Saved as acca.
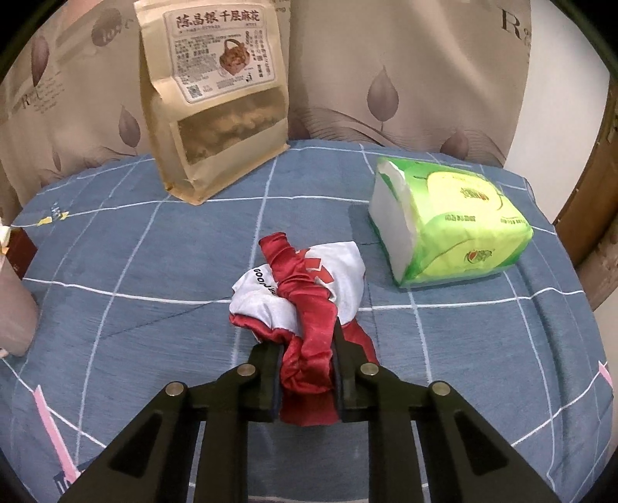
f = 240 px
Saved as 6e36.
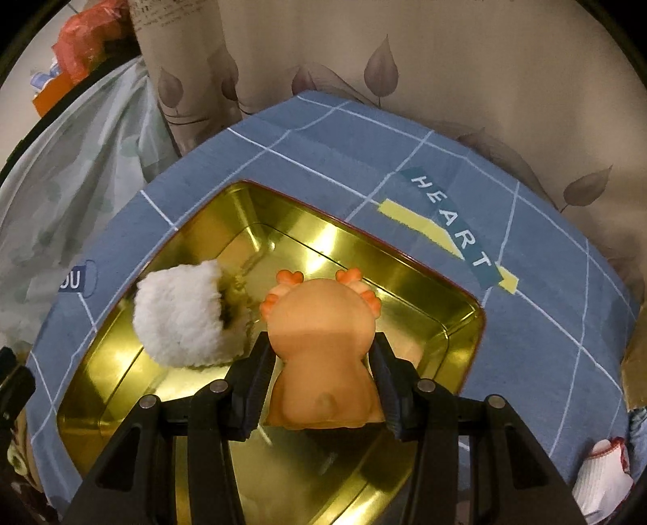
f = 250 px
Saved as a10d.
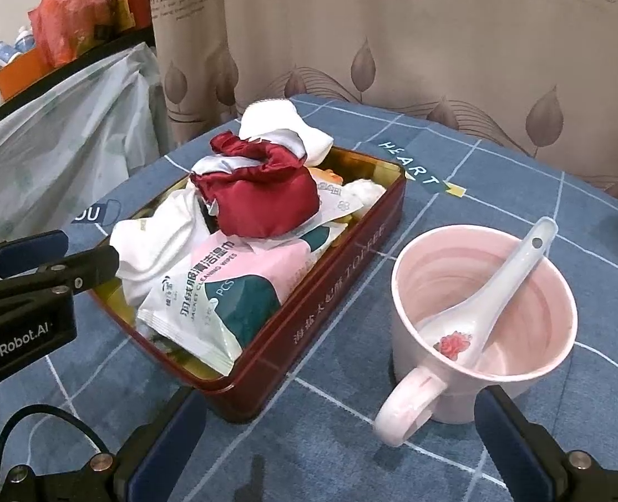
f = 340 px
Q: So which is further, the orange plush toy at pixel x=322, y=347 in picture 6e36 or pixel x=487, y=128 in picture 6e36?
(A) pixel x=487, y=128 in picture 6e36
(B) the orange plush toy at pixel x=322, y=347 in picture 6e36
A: A
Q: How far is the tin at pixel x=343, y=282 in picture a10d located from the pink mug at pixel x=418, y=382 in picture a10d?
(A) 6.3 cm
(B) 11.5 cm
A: B
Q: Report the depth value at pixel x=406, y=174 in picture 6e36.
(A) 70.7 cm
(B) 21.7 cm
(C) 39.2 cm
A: B
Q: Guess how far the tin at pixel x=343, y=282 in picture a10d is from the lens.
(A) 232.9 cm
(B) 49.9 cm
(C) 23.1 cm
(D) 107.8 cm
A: C
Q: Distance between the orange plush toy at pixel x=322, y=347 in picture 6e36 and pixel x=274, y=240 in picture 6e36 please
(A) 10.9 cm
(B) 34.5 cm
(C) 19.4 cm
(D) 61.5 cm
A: A
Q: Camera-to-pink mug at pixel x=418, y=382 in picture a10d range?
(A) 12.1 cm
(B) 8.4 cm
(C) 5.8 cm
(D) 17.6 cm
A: A
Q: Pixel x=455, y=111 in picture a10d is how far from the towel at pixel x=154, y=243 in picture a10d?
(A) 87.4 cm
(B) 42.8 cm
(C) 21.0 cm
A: B
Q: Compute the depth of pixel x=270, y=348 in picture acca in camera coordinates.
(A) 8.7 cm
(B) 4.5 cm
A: A
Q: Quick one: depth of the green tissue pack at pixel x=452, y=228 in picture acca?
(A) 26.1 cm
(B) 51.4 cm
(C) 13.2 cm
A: C
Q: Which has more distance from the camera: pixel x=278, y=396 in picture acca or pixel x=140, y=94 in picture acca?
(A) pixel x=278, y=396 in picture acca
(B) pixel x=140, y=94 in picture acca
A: B
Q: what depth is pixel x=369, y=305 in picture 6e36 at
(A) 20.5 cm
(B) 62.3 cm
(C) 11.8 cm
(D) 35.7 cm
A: C
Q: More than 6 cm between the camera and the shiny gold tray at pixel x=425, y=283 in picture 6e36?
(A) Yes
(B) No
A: A
